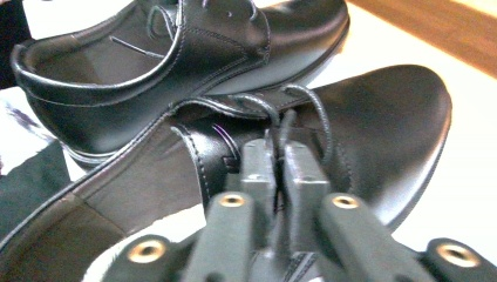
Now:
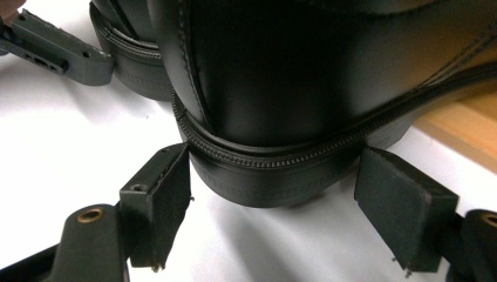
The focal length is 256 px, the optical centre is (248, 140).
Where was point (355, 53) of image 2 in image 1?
moved
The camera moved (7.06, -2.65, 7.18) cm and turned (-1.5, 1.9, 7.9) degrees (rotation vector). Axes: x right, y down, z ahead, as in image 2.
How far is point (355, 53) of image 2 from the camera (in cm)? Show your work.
In image 1: it moved, so can't triangulate
Depth by eye ~ 6.5 cm
